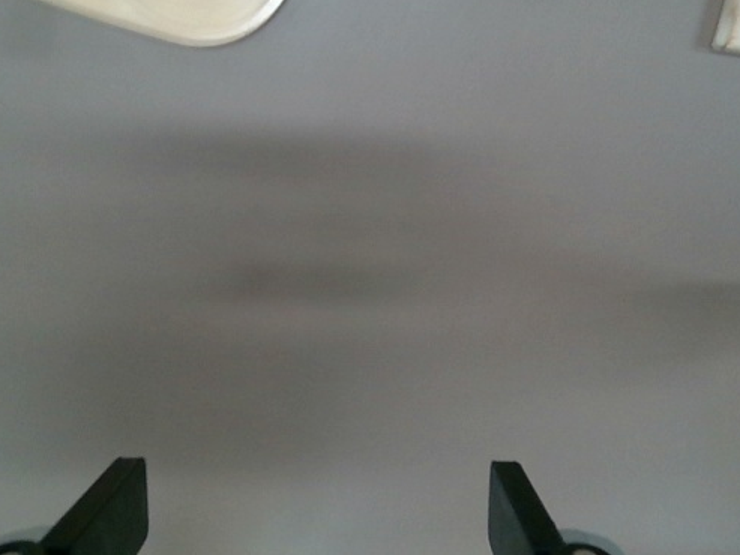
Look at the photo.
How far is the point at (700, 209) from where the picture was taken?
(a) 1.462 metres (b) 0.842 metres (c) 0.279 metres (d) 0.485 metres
d
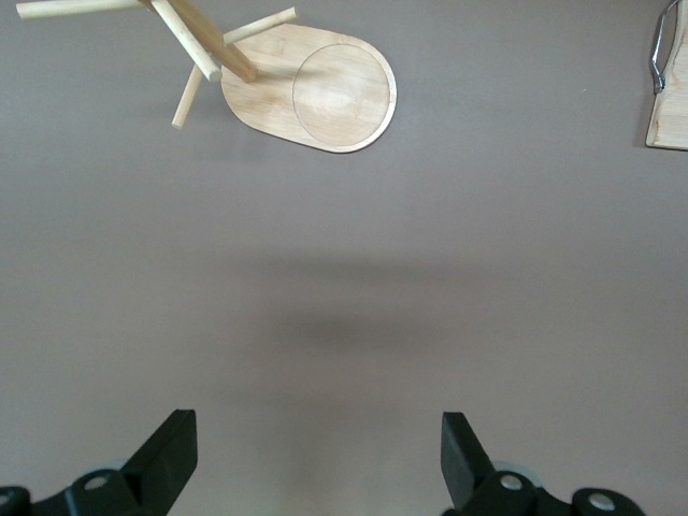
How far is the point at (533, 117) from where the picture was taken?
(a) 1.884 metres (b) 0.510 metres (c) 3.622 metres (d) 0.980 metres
b
